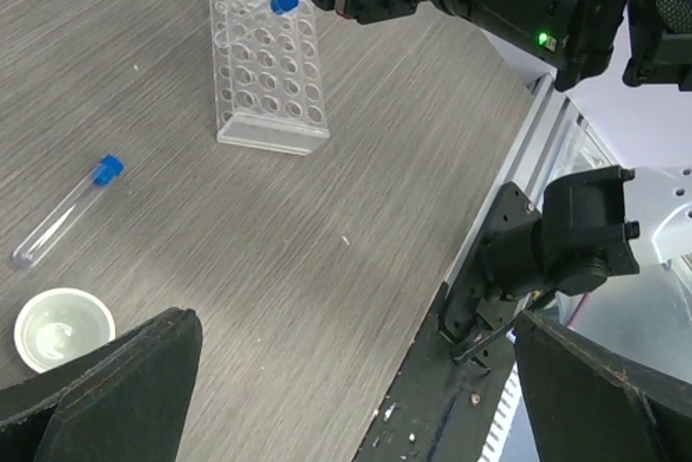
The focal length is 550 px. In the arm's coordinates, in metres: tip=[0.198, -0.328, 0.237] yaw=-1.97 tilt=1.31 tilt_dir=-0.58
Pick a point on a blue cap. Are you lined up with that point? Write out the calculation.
Blue cap: at (110, 168)
Going straight down, the gripper lands at: (148, 400)
Gap right in the image ≈ -0.045 m
Gap up in the image ≈ 0.133 m
Image right, in the arm's axes = (cos(yaw), sin(yaw)) = (cos(-1.97), sin(-1.97)) = (-0.389, -0.921)
Image up, in the arm's axes = (-sin(yaw), cos(yaw)) = (0.921, -0.389)
Move = gap right × image right + gap up × image up = -0.045 × (-0.389, -0.921) + 0.133 × (0.921, -0.389) = (0.140, -0.010) m
New position = tip + move = (0.198, -0.328) + (0.140, -0.010) = (0.338, -0.338) m
Length of the move = √(0.140² + (-0.010)²) = 0.140 m
Lined up (within 0.02 m)? 0.140 ≥ 0.02, so no
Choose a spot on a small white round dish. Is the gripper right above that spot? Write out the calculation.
Small white round dish: at (64, 322)
Going straight down, the gripper lands at: (148, 400)
Gap right in the image ≈ -0.053 m
Gap up in the image ≈ 0.034 m
Image right, in the arm's axes = (cos(yaw), sin(yaw)) = (cos(-1.97), sin(-1.97)) = (-0.389, -0.921)
Image up, in the arm's axes = (-sin(yaw), cos(yaw)) = (0.921, -0.389)
Move = gap right × image right + gap up × image up = -0.053 × (-0.389, -0.921) + 0.034 × (0.921, -0.389) = (0.052, 0.036) m
New position = tip + move = (0.198, -0.328) + (0.052, 0.036) = (0.250, -0.292) m
Length of the move = √(0.052² + 0.036²) = 0.063 m
Lined up (within 0.02 m)? 0.063 ≥ 0.02, so no
